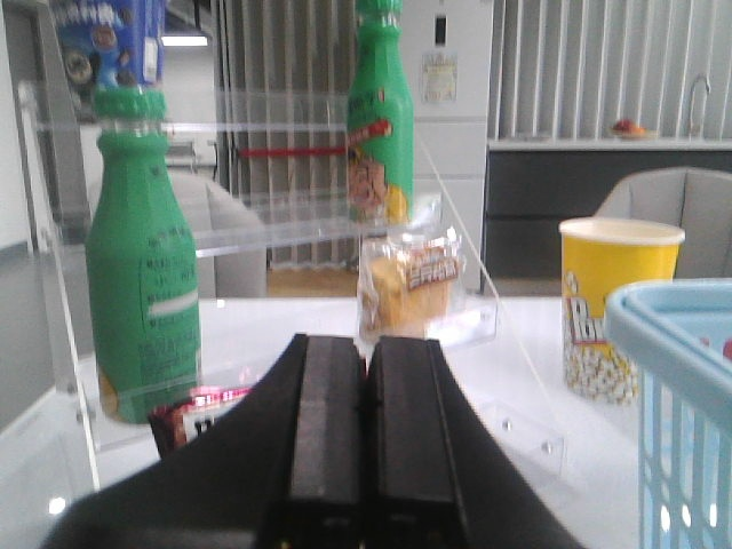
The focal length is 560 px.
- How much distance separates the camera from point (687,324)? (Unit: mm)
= 353
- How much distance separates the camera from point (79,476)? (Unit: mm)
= 472
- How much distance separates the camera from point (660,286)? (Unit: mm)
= 351
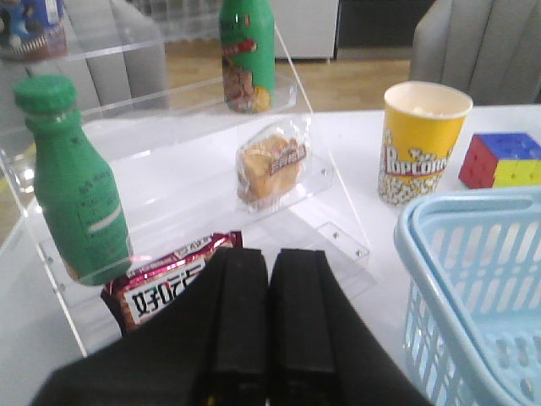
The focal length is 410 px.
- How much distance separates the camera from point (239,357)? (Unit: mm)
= 73
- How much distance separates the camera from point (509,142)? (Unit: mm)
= 655
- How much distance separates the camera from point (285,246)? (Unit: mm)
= 605
